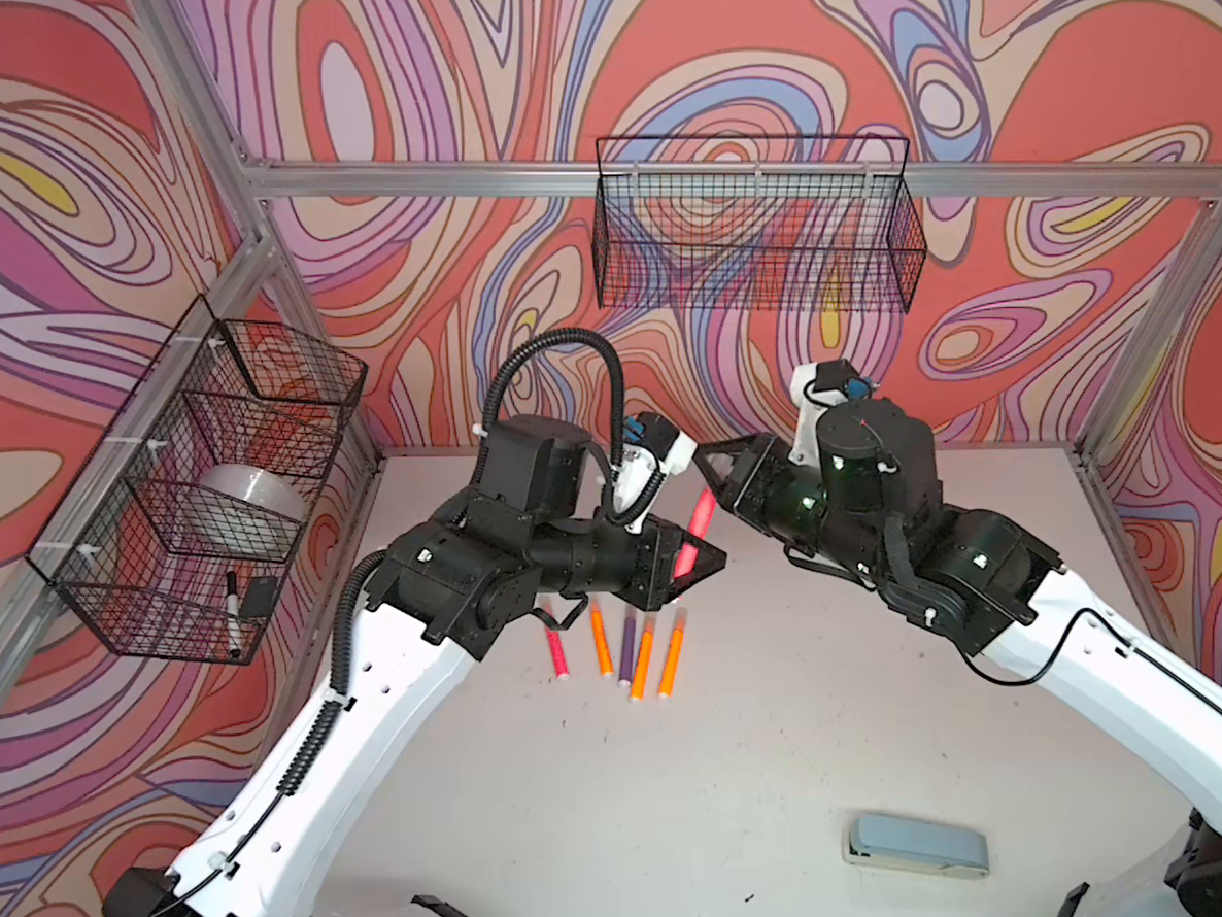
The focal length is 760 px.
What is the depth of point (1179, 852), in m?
0.522
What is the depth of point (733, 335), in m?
1.136
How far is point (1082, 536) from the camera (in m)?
1.138
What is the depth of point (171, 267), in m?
0.811
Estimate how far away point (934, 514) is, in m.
0.503
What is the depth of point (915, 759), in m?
0.905
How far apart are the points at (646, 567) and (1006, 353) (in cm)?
83.8
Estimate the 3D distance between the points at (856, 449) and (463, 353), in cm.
84.1
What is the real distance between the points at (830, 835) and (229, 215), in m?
1.022
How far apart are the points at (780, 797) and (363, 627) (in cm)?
57.9
